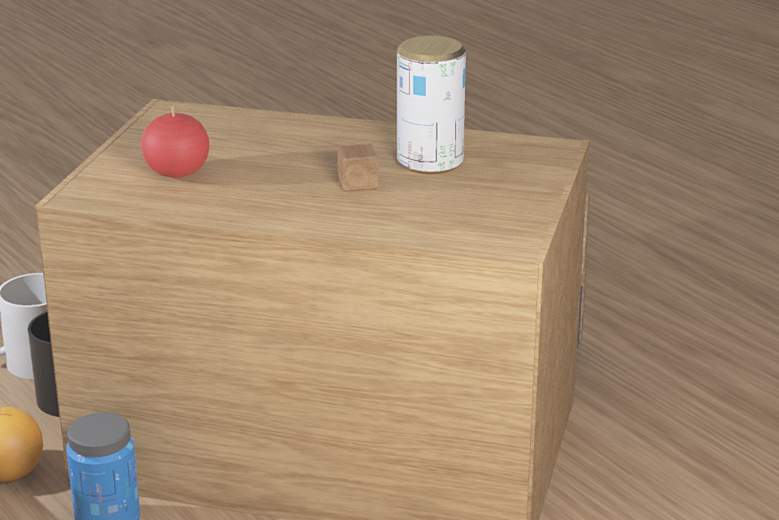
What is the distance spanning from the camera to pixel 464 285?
1.374 m

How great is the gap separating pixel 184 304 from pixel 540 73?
135.5 cm

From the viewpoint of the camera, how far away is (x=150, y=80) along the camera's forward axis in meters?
2.659

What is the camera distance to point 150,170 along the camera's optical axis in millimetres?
1533

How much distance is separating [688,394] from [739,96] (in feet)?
3.172

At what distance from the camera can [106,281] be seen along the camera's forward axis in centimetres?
147.1

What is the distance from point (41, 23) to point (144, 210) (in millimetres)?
1596

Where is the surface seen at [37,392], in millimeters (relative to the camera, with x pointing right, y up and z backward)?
(-388, -145, -1716)

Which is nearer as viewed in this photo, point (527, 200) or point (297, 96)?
point (527, 200)

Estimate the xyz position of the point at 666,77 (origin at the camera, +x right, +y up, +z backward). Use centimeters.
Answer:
(47.5, 31.2, -266.5)

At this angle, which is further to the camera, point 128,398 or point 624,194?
point 624,194

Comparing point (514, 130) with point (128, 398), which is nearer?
point (128, 398)

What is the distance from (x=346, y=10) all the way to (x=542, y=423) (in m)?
1.667

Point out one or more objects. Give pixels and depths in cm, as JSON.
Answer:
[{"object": "jar", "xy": [102, 468], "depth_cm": 147.2}, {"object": "can", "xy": [430, 104], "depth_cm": 148.5}]

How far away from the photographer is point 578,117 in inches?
98.49

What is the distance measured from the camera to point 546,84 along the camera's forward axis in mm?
2638

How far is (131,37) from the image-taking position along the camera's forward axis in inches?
112.51

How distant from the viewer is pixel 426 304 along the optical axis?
54.83 inches
